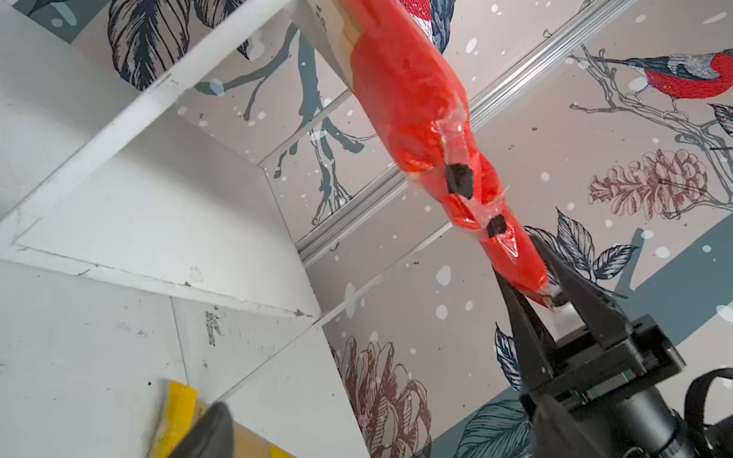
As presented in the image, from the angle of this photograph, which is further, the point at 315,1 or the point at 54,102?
the point at 54,102

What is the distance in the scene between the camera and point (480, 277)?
784 millimetres

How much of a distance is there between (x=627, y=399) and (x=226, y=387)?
0.420 m

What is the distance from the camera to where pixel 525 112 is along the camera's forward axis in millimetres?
828

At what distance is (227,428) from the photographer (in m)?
0.095

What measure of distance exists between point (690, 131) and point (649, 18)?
0.776 ft

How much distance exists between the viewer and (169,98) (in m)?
0.181

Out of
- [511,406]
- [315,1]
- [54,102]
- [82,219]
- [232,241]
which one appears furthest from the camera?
[511,406]

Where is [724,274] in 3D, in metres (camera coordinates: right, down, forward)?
(0.507, 0.058, 0.610)

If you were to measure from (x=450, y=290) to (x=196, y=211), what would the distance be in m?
0.549

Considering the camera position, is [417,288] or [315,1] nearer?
[315,1]

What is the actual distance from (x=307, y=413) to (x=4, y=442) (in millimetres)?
373

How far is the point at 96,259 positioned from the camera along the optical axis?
24.4 centimetres

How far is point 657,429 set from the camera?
0.269 metres

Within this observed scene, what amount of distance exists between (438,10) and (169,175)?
1.711ft

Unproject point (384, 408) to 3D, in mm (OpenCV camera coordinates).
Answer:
(33, 290, 813)

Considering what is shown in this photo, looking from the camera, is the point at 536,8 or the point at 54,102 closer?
the point at 54,102

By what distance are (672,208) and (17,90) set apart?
0.796 m

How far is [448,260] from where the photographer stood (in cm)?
82.5

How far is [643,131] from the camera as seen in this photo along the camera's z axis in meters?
0.712

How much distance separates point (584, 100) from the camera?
0.778 meters

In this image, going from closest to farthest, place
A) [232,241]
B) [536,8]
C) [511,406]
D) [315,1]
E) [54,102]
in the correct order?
1. [315,1]
2. [54,102]
3. [232,241]
4. [511,406]
5. [536,8]

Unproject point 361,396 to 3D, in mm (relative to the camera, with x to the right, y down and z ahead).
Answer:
(-7, 279, 840)
